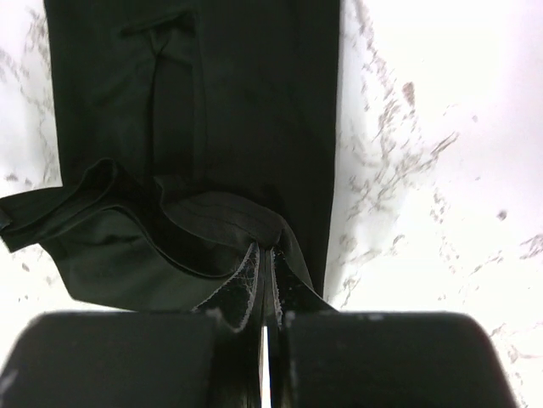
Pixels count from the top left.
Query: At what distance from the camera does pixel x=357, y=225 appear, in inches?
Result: 9.1 in
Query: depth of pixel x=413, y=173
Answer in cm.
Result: 21.5 cm
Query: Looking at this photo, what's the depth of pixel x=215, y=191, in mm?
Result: 222 mm
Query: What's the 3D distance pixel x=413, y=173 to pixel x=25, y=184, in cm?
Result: 34.3 cm
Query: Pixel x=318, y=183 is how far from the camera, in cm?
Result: 22.8 cm
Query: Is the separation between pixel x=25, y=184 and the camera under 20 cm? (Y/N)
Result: N
